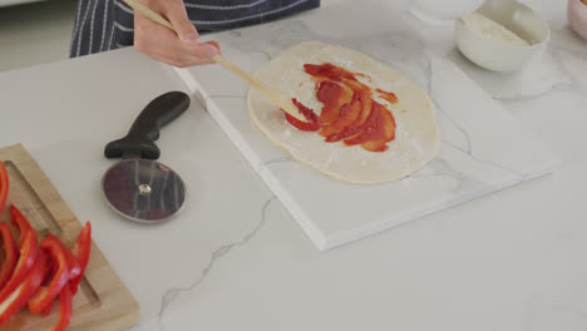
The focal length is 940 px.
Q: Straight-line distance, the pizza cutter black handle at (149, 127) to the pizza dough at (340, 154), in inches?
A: About 9.6 in apart.
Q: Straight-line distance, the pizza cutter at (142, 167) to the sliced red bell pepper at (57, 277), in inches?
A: About 8.4 in apart.
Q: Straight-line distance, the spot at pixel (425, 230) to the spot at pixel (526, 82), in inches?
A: About 16.0 in apart.
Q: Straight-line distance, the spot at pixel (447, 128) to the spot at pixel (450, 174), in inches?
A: About 3.7 in apart.
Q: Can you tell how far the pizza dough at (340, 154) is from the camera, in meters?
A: Close to 1.211 m.
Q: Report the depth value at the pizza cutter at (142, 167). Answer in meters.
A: The depth is 1.143 m.
